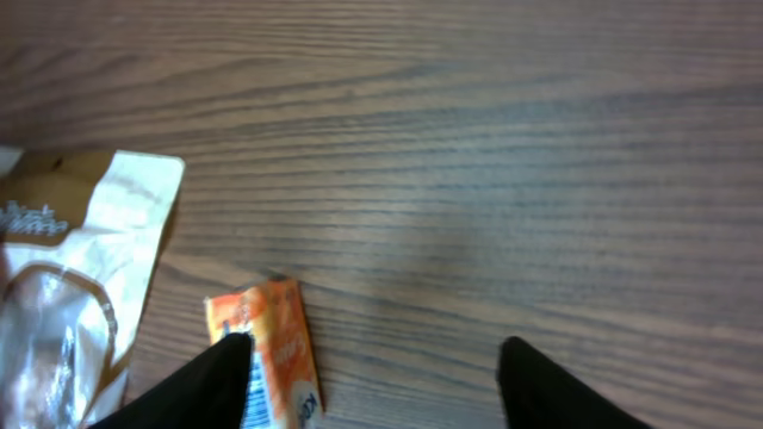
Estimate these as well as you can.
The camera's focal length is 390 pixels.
is the tan snack bag seen at (86, 201) on the gripper's right side
Answer yes or no. Answer: No.
is the barcode on the gripper's right side
Answer yes or no. Answer: No.
is the orange packet on the gripper's right side
Answer yes or no. Answer: No.
